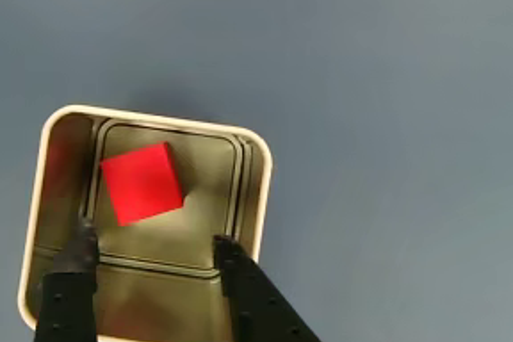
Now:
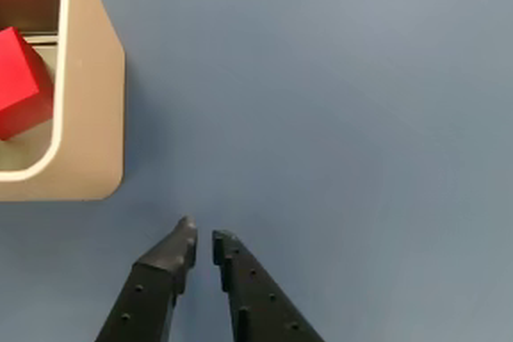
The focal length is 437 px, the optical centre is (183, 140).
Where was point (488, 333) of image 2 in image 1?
out of view
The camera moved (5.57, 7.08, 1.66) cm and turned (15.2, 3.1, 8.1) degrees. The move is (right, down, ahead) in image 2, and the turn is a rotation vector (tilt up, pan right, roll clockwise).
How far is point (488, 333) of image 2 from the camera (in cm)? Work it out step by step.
Match in image 1: out of view, so can't triangulate
Estimated depth ≈ 17.3 cm
